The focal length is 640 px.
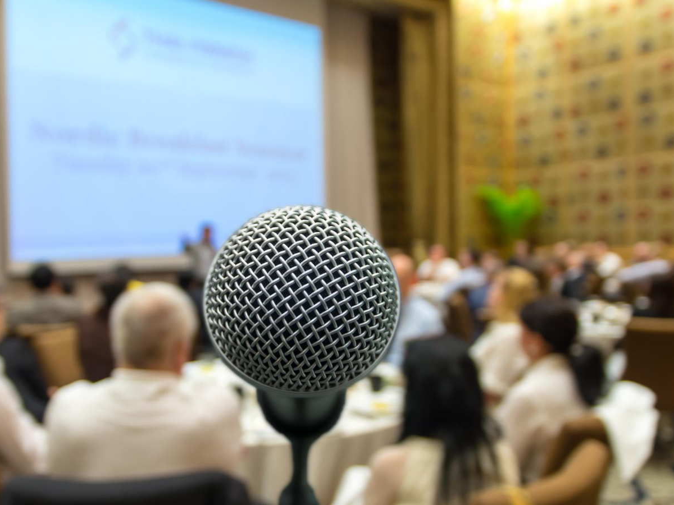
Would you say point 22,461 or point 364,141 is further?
point 364,141

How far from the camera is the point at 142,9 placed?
778cm

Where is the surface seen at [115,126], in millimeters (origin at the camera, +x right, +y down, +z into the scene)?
(-2689, -1530, 7574)

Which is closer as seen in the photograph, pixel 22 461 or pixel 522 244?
pixel 22 461

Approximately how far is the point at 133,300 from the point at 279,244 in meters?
1.33

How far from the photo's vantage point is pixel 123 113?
7645mm

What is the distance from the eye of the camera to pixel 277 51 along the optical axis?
9139mm

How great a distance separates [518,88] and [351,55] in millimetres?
3570

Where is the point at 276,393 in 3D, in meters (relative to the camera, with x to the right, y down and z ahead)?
(-0.05, 0.12, 0.55)

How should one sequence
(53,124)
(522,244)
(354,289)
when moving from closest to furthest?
(354,289) → (53,124) → (522,244)

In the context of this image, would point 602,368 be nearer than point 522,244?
Yes

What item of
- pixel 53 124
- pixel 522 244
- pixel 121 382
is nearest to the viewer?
pixel 121 382

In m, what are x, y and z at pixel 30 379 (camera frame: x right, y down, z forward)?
(-1.61, 0.66, 3.24)

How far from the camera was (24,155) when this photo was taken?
22.7 ft

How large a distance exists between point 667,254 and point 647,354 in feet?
22.9

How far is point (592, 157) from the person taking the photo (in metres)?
11.3

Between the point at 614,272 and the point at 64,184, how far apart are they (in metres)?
7.69

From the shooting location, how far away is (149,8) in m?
7.85

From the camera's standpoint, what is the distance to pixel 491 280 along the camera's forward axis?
662 centimetres

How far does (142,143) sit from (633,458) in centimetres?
670

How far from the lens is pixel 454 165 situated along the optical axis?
1146 cm

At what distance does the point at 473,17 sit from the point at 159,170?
6.83 metres

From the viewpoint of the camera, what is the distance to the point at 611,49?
11.0 metres
